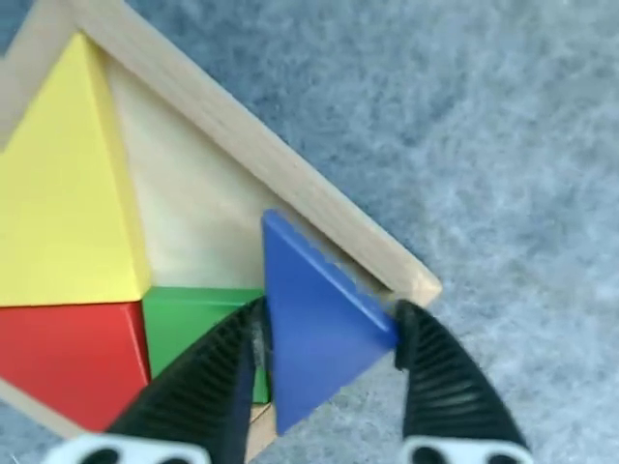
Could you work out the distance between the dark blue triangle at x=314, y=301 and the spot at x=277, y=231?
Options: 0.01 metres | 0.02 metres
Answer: 0.02 metres
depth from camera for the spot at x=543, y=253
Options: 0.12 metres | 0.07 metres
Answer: 0.12 metres
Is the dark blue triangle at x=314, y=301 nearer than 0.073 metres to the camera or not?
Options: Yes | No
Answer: No
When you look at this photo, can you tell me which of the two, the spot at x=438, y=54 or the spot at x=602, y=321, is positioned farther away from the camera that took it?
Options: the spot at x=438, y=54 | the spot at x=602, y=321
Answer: the spot at x=602, y=321
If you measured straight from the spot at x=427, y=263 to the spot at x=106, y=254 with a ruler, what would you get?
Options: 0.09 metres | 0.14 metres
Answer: 0.09 metres
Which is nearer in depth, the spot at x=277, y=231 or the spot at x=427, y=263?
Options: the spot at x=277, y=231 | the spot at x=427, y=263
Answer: the spot at x=277, y=231
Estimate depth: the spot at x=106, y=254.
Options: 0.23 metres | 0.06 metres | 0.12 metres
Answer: 0.12 metres
